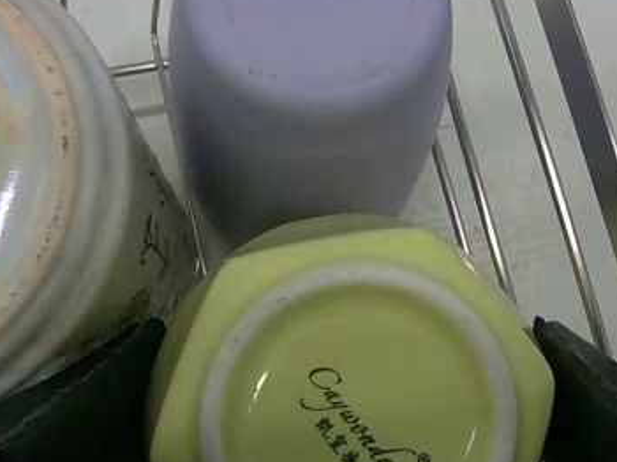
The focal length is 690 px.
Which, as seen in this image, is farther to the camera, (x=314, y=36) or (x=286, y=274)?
(x=314, y=36)

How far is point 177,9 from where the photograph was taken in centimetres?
13.5

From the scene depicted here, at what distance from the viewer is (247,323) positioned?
10.6 cm

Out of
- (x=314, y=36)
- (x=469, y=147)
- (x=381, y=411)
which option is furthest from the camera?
(x=469, y=147)

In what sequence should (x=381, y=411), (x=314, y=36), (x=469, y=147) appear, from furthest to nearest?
1. (x=469, y=147)
2. (x=314, y=36)
3. (x=381, y=411)

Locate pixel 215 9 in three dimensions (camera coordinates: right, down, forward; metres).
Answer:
(-0.017, -0.041, 0.132)

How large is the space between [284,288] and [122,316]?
0.135ft

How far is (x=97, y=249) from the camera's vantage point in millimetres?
115

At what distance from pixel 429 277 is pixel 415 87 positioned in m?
0.044

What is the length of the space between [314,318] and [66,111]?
52 millimetres

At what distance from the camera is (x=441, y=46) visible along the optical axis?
0.138 meters

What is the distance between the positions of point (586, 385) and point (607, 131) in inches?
7.84

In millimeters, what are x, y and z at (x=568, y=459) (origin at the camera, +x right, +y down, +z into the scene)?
(44, 39, 112)

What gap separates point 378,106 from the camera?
0.433ft

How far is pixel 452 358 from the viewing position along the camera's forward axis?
106 millimetres

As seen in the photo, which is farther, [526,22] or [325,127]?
[526,22]

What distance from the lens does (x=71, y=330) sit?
4.56 inches

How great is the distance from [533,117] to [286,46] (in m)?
0.174

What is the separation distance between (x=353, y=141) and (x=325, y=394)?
5.4cm

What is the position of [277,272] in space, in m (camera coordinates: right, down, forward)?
(-0.005, 0.007, 0.110)

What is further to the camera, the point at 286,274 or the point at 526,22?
the point at 526,22

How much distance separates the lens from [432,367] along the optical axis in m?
0.106

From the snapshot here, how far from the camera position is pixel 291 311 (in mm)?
107
